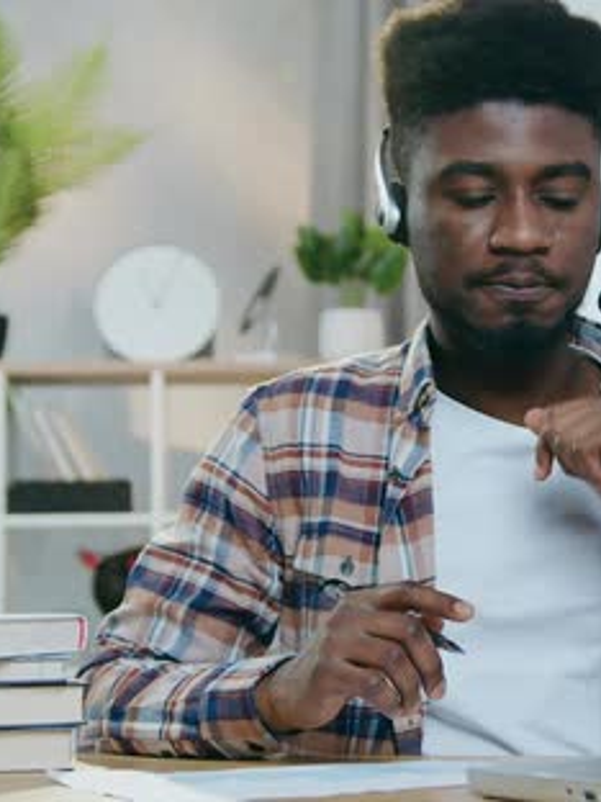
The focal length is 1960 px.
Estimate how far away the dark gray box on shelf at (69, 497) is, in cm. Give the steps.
Opposite edges: (6, 496), (133, 495)
Actual size ≈ 23.7 cm
Apparent size = √((133 - 6)² + (496 - 495)²) = 127 px
Distance from the camera = focal length · actual size / apparent size = 1960 · 23.7 / 127 = 365.8 cm
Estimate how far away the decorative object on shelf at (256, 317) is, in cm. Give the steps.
Opposite edges: (271, 265), (266, 359)
Actual size ≈ 19.4 cm
Apparent size = √((271 - 266)² + (359 - 265)²) = 94 px
Distance from the camera = focal length · actual size / apparent size = 1960 · 19.4 / 94 = 404.5 cm
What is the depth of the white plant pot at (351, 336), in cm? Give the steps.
Opposite edges: (318, 333), (385, 333)
Actual size ≈ 12.8 cm
Apparent size = 385 - 318 = 67 px
Distance from the camera = focal length · actual size / apparent size = 1960 · 12.8 / 67 = 374.4 cm
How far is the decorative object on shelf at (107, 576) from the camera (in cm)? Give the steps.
Opposite edges: (111, 552), (110, 611)
Actual size ≈ 10.9 cm
Apparent size = √((111 - 110)² + (611 - 552)²) = 59 px
Distance from the camera = focal length · actual size / apparent size = 1960 · 10.9 / 59 = 362.1 cm
